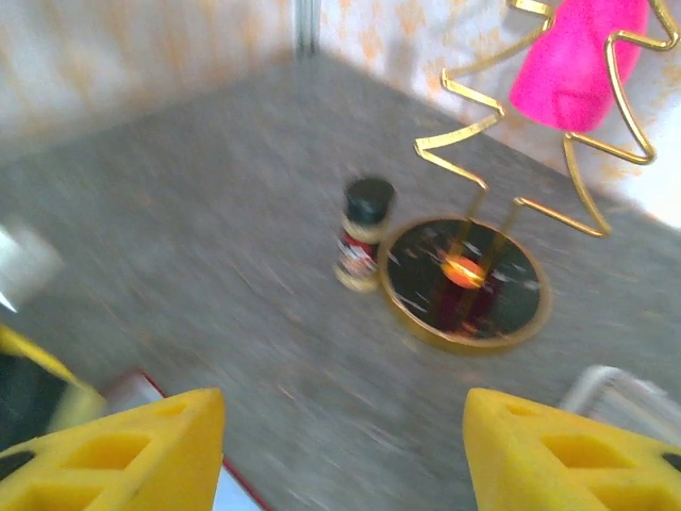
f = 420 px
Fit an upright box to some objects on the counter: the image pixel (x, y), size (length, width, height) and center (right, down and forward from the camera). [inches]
1. spice jar: [364, 223]; [1.5, 1.4, 4.1]; [0.7, -0.4, 14.2] in

